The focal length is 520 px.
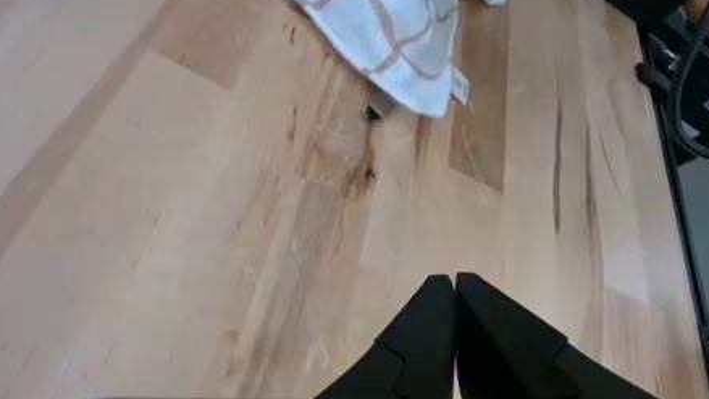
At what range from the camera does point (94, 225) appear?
8.34 inches

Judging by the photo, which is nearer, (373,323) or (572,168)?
(373,323)

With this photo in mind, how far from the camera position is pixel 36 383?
0.583 feet

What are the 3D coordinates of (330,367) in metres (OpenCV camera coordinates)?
(-0.010, 0.073, 0.227)

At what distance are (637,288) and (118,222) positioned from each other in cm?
33.4

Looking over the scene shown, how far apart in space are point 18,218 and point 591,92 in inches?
17.54

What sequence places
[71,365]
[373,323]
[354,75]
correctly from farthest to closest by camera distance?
[354,75], [373,323], [71,365]

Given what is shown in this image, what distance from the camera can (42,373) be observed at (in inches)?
7.07

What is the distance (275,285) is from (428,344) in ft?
0.560

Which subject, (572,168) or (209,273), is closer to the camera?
(209,273)

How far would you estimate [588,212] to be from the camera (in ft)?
1.226

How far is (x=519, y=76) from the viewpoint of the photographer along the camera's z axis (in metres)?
0.419

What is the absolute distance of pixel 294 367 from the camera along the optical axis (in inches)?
8.66

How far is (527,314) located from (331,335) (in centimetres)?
16.4

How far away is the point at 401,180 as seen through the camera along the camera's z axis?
302mm

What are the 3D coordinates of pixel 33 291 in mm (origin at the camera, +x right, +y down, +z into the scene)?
(-113, 33, 191)

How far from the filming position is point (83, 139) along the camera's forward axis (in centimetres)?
22.6

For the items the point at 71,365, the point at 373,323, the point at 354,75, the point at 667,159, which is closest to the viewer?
the point at 71,365

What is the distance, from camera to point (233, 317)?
21.9 cm

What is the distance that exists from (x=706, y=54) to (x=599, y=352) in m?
0.505

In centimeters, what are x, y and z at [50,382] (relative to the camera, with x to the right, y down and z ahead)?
(-10.1, 6.1, 18.0)

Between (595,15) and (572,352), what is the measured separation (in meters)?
0.589

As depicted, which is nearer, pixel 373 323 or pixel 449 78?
pixel 373 323
